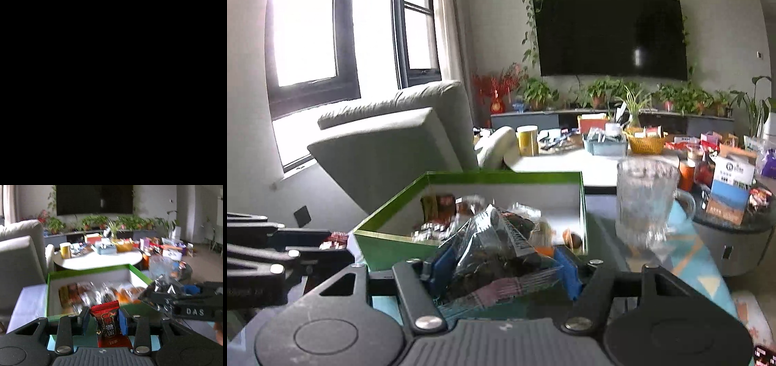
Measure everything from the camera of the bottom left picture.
How far does the camera sit from the green box near [88, 271] in mm? -> 436 millimeters
Looking at this photo, would you say the grey armchair near [0, 266] is nearer to the camera than the red snack packet near [108, 320]? Return a boolean. -> False
Seen from the camera, which is farther off, the spot at [61, 220] or the white round table near [99, 261]? -> The spot at [61, 220]
For the spot at [151, 192] and the spot at [185, 309], which is farther from the camera? -> The spot at [151, 192]
The spot at [75, 301] closer than 600 millimeters to the lens? Return a boolean. -> True
Answer this for the image: the spot at [38, 185] closer to the camera than the spot at [26, 225]? Return a boolean. -> False
How far does the camera sit from the spot at [142, 212] in mm? -> 2828 millimeters
